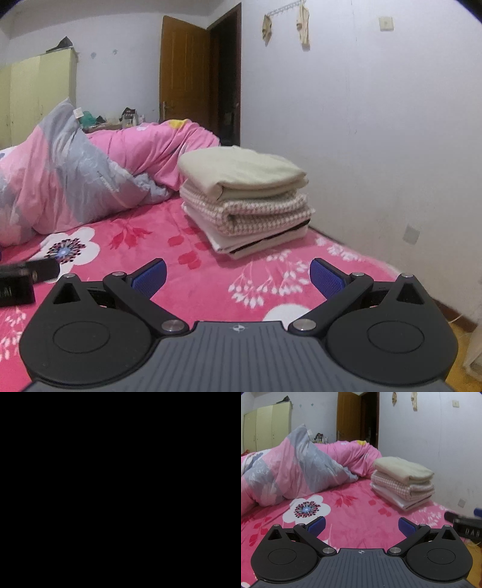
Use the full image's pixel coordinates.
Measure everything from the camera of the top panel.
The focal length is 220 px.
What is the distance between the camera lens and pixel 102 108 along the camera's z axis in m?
1.975

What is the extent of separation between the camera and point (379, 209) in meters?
1.027

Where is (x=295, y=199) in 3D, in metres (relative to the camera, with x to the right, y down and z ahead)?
(0.119, -0.018, 0.473)

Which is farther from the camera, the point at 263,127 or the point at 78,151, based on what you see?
the point at 263,127

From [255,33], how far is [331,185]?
4.581ft

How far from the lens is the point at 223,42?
6.722ft

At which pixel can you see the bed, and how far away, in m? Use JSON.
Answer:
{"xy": [193, 280], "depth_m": 0.409}

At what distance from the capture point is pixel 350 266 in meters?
0.431

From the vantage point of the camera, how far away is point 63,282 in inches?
2.65

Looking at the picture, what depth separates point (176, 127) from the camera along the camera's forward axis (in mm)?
777

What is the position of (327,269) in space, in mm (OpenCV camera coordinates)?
(47, 32, 111)

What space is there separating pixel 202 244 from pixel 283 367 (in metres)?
0.508

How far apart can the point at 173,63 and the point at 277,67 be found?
1154mm

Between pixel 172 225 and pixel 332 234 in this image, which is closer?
pixel 172 225

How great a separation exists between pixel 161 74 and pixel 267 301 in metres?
2.241

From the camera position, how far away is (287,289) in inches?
14.99

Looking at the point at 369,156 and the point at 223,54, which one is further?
the point at 223,54

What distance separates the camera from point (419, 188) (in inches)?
31.60
